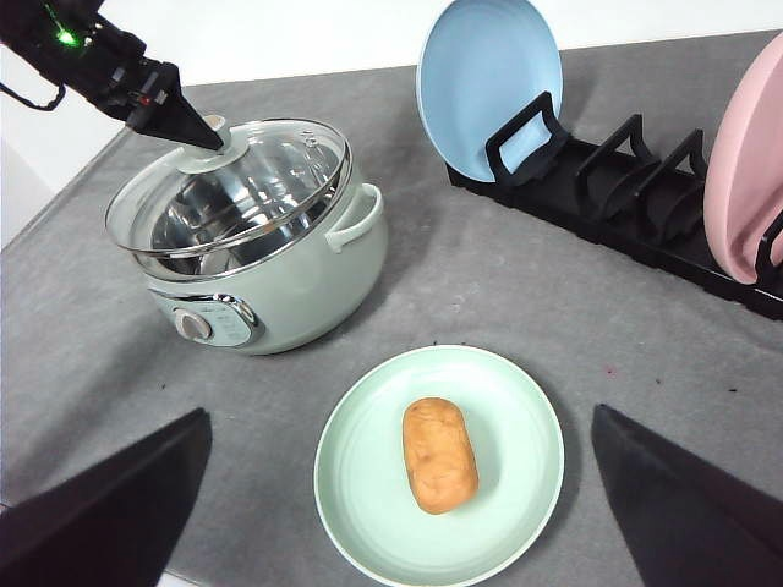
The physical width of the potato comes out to 5.1 cm.
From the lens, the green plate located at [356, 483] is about 45.8 cm away.
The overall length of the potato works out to 8.7 cm.
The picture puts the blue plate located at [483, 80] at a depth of 62.2 cm.
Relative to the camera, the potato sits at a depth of 40.5 cm.
